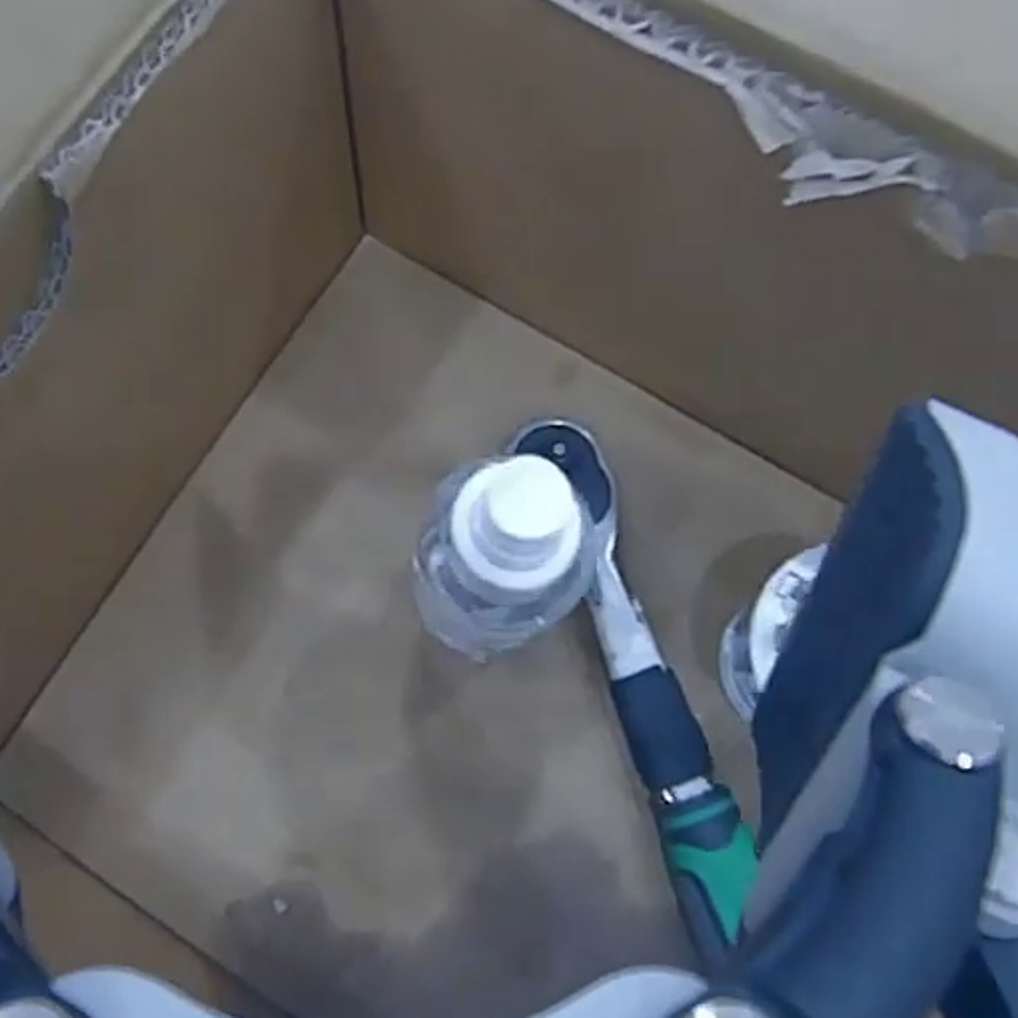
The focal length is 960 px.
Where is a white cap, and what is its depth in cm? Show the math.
Position in the image: (519, 523)
Edge pixels: (485, 464), (546, 585)
Apparent span = √((546 − 485)² + (585 − 464)²) = 136 px
Actual span ≈ 3.0 cm
Distance = focal length × actual span ÷ apparent span = 960 × 3.0 ÷ 136 = 21.2 cm
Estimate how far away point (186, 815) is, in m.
0.283
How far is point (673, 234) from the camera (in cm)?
22.5
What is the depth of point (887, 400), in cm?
23.6
